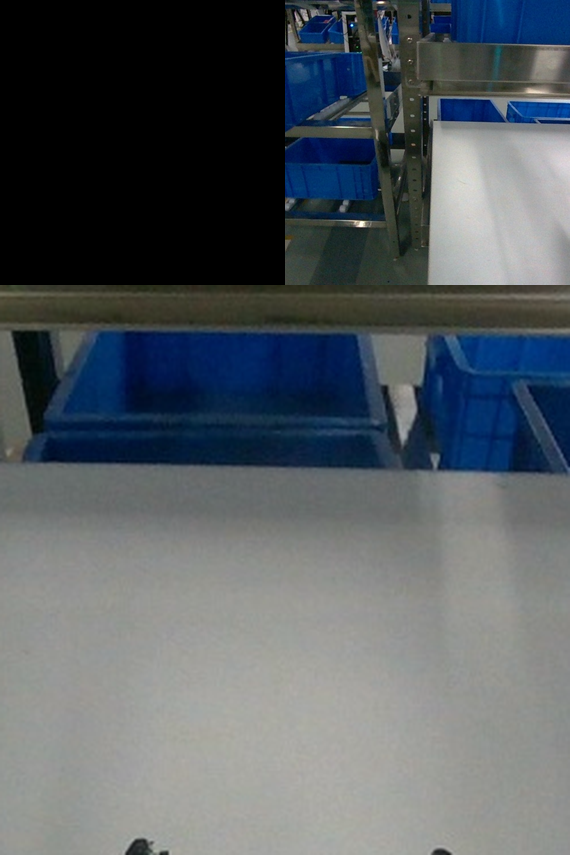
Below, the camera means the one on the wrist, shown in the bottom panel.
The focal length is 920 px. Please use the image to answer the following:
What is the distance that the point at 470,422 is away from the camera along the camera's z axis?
1096 millimetres

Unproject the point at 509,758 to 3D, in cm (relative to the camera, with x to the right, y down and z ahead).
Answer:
(7.3, 6.3, 30.4)

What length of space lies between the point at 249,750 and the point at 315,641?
0.181 ft

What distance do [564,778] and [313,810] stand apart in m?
0.083

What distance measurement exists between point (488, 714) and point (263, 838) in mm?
92

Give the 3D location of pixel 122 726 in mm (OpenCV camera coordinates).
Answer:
(-56, 54, 307)

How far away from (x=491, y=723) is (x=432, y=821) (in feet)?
0.152

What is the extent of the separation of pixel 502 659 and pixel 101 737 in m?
0.145

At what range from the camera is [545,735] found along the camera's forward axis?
311 mm

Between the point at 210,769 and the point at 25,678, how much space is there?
0.078 m

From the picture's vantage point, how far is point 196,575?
36.2cm

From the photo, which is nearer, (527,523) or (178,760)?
(178,760)

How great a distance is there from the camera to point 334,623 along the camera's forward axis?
345mm

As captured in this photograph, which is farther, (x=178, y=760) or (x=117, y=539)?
(x=117, y=539)

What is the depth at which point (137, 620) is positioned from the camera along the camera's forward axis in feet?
1.125

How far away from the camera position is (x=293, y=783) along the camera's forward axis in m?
0.291

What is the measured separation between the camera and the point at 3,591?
1.158 ft

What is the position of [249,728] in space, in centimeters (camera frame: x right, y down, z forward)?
(-1.3, 5.4, 30.7)

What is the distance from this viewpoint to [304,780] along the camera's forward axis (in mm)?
292

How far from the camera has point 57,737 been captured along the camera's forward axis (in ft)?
0.988
